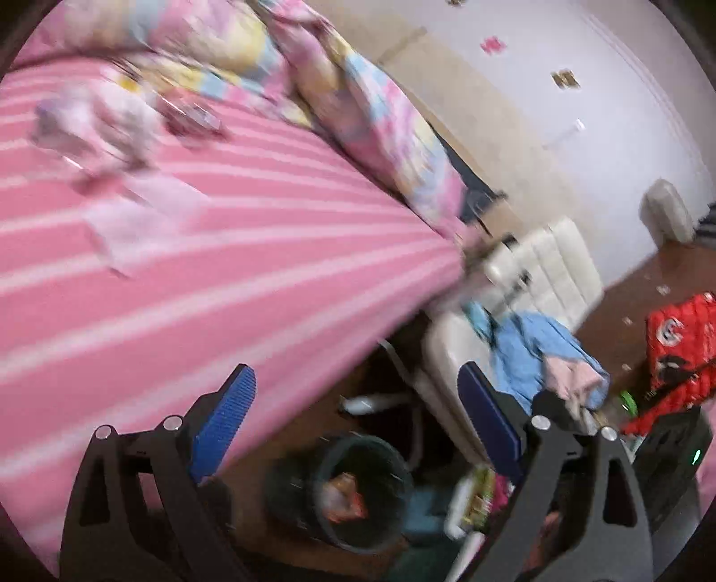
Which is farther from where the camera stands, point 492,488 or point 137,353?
point 492,488

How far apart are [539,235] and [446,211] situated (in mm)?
422

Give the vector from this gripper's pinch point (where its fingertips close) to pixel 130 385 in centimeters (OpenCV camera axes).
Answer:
(-17.3, 3.7, 2.0)

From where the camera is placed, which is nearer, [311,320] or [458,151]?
[311,320]

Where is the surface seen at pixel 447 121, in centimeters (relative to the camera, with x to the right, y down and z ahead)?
(57.6, -106.3, 142.1)

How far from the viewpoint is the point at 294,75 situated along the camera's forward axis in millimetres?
523

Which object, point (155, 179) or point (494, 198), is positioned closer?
point (155, 179)

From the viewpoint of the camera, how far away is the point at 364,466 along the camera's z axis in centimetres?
58.4

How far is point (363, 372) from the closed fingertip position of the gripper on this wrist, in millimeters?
988

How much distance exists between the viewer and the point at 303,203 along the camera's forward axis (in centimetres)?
45.0

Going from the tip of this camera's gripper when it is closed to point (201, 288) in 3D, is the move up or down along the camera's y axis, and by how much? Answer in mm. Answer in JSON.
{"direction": "up", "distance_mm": 38}

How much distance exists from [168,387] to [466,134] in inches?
70.76

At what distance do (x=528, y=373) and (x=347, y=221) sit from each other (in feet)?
2.482

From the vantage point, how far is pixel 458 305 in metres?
0.723

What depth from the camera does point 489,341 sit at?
2.877 ft

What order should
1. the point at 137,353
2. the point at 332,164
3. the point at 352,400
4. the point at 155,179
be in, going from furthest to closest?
the point at 352,400 > the point at 332,164 > the point at 155,179 > the point at 137,353

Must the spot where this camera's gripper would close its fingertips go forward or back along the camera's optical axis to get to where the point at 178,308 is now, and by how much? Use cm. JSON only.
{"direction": "forward", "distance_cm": 7.8}

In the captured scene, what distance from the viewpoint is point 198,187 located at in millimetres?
291

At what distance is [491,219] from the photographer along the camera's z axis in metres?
1.381

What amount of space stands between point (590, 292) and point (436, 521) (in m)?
1.127

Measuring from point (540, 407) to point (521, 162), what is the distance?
1.666m

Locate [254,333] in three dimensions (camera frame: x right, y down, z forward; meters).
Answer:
(-0.102, 0.042, 0.266)

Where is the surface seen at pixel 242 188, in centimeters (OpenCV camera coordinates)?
(-16.2, -14.8, 35.4)

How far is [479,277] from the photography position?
2.144 feet

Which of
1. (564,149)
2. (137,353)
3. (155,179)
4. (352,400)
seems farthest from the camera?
(564,149)

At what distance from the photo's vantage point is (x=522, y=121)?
1.191 m

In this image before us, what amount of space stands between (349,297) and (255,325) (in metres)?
0.173
